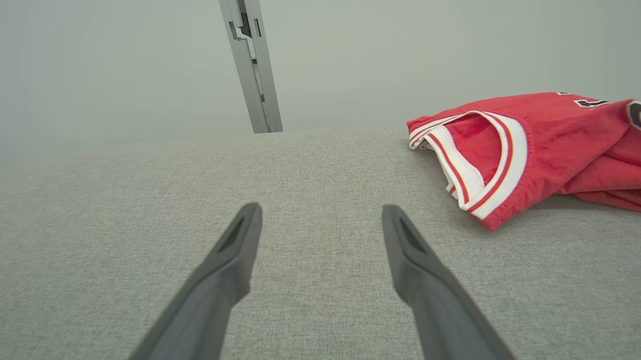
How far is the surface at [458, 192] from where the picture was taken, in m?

0.245 metres.

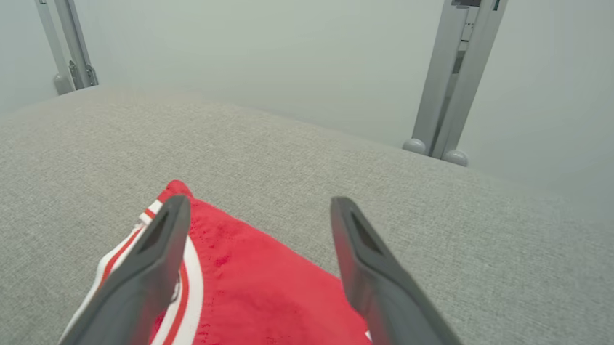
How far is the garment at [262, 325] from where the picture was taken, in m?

0.163 metres.

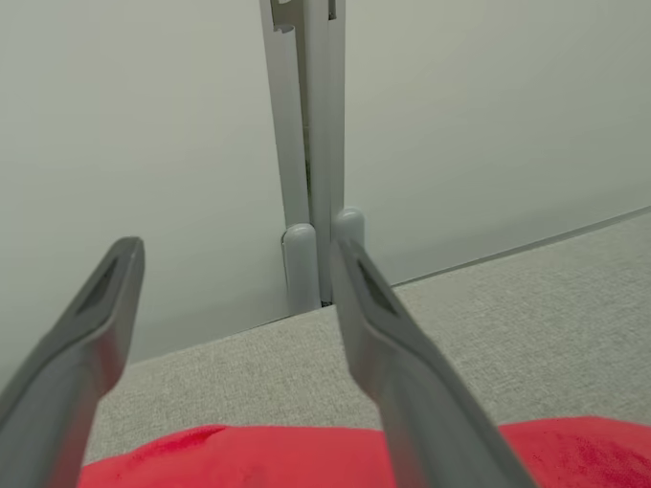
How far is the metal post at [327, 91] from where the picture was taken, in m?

0.478 metres.

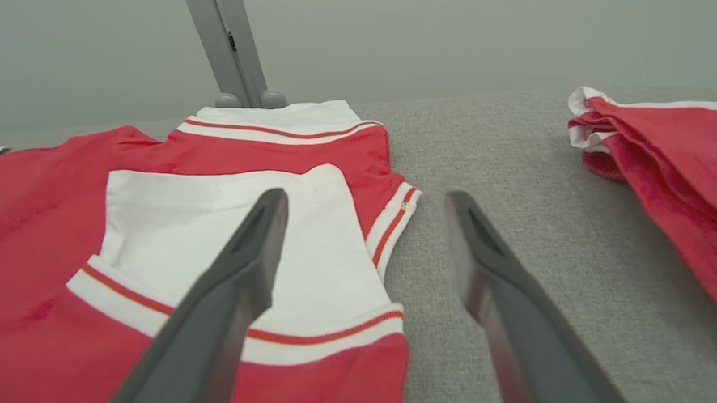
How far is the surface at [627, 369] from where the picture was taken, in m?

0.163 metres.

